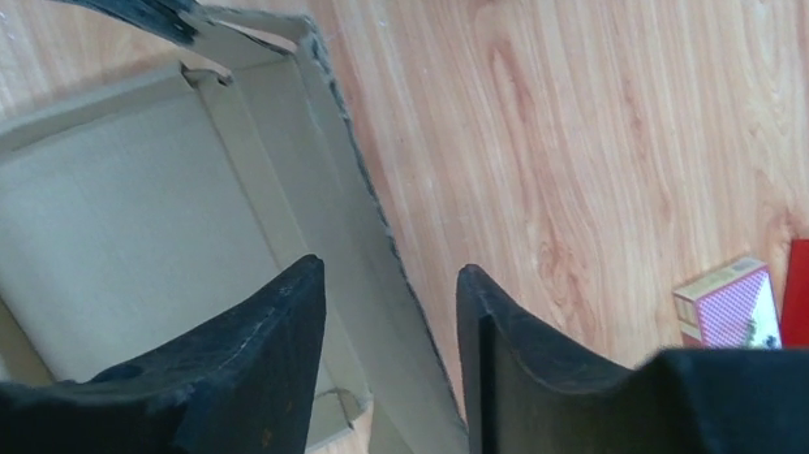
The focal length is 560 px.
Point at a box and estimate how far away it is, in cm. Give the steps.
Location: (726, 302)
Endpoints: (678, 316), (772, 301)
Span in pixels = √((772 - 678)² + (316 - 301)²) = 95 px
Real span ≈ 6.9 cm
Distance from the camera = focal length × real span / span in pixels = 560 × 6.9 / 95 = 40.7 cm
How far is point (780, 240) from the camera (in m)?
0.411
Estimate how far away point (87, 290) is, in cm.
28.9
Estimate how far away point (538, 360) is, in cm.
8.1
